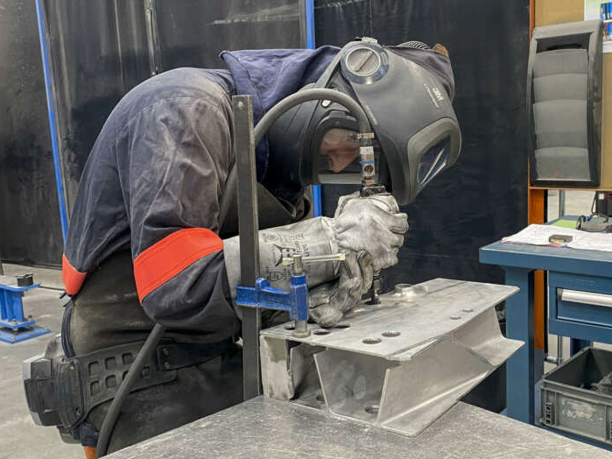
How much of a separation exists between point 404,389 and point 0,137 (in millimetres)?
5600

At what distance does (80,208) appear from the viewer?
4.27 ft

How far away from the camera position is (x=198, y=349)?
1.27 metres

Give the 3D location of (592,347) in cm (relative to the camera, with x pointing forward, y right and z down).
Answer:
(221, 111, 46)

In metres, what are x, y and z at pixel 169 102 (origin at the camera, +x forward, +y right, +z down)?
(1.05, -0.24, -0.22)

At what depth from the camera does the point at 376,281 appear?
3.31ft

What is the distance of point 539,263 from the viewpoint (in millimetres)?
1701

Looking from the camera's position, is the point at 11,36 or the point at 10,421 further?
the point at 11,36

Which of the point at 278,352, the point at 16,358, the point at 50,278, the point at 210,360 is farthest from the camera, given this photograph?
the point at 50,278

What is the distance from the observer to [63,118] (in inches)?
163

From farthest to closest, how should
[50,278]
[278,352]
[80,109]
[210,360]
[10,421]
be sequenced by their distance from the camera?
1. [50,278]
2. [80,109]
3. [10,421]
4. [210,360]
5. [278,352]

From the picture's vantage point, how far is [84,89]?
403 centimetres

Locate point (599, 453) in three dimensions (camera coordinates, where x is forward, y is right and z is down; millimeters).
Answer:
(698, 360, 275)

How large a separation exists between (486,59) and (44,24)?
2.93 meters

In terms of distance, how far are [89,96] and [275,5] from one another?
1541 mm

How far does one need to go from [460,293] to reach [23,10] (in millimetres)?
5171

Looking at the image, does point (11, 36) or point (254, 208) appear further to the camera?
point (11, 36)

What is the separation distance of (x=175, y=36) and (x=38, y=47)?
2.08 meters

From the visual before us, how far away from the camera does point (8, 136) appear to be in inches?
215

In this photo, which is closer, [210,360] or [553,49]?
[210,360]

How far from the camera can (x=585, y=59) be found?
2.03 metres

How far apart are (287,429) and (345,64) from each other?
702mm

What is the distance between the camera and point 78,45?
3.98m
